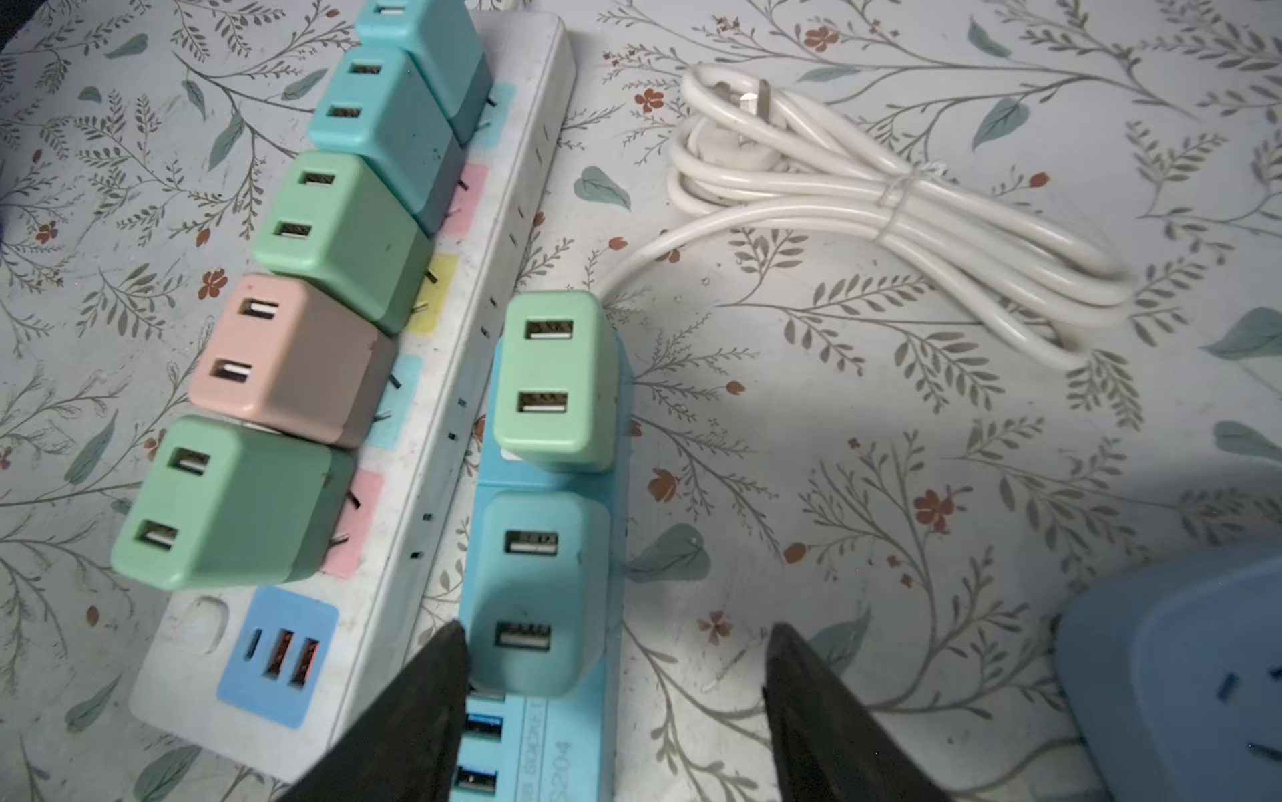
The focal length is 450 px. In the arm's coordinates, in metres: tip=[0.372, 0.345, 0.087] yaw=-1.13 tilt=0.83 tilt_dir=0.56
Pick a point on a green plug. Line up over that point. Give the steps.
Green plug: at (555, 382)
Spot straight below the gripper: (640, 612)
Offset right in the picture: about -0.014 m
Offset up in the picture: about 0.055 m
Picture right, in the arm's axes = (cos(yaw), sin(yaw)) = (cos(-1.13), sin(-1.13)) = (0.427, -0.904)
Picture up, in the arm's axes = (-sin(yaw), cos(yaw)) = (0.904, 0.427)
Move = offset right * picture right + offset up * picture up = -0.014 * (0.427, -0.904) + 0.055 * (0.904, 0.427) = (0.044, 0.036) m
Target = tip + move = (0.372, 0.345) + (0.044, 0.036) = (0.416, 0.381) m
Distance to move = sqrt(0.044^2 + 0.036^2) = 0.057 m
Already lined up (within 0.02 m)? 0.057 >= 0.02, so no
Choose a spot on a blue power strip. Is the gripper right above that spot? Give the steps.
Blue power strip: at (575, 750)
Spot straight below the gripper: (640, 612)
Offset right in the picture: about -0.017 m
Offset up in the picture: about -0.031 m
Picture right, in the arm's axes = (cos(yaw), sin(yaw)) = (cos(-1.13), sin(-1.13)) = (0.427, -0.904)
Picture up, in the arm's axes = (-sin(yaw), cos(yaw)) = (0.904, 0.427)
Move = offset right * picture right + offset up * picture up = -0.017 * (0.427, -0.904) + (-0.031) * (0.904, 0.427) = (-0.035, 0.002) m
Target = tip + move = (0.372, 0.345) + (-0.035, 0.002) = (0.337, 0.347) m
Distance to move = sqrt((-0.035)^2 + 0.002^2) = 0.035 m
Lined up (within 0.02 m)? 0.035 >= 0.02, so no
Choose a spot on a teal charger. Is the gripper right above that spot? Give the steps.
Teal charger: at (542, 589)
Spot straight below the gripper: (640, 612)
Offset right in the picture: about -0.016 m
Offset up in the picture: about 0.011 m
Picture right, in the arm's axes = (cos(yaw), sin(yaw)) = (cos(-1.13), sin(-1.13)) = (0.427, -0.904)
Picture up, in the arm's axes = (-sin(yaw), cos(yaw)) = (0.904, 0.427)
Move = offset right * picture right + offset up * picture up = -0.016 * (0.427, -0.904) + 0.011 * (0.904, 0.427) = (0.003, 0.019) m
Target = tip + move = (0.372, 0.345) + (0.003, 0.019) = (0.375, 0.364) m
Distance to move = sqrt(0.003^2 + 0.019^2) = 0.019 m
Lined up (within 0.02 m)? 0.019 < 0.02, so yes
